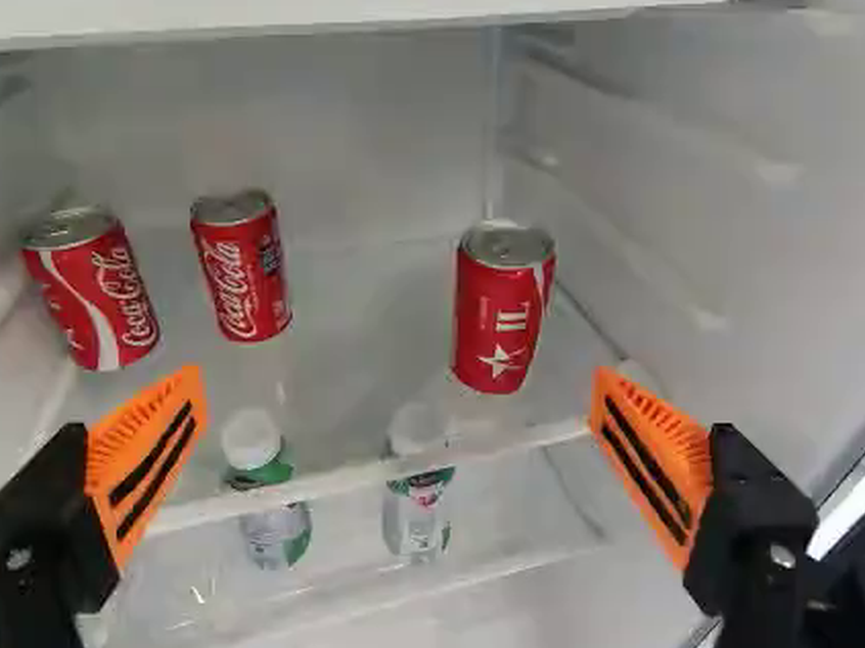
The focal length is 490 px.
If the camera were pointing due north, would the lone can at (506,307) be east or west of the end can at (93,289)? east
Does nudging the lone can at (506,307) on its right side, as the camera sees it, move it closer or farther, relative to the end can at (93,289)? closer
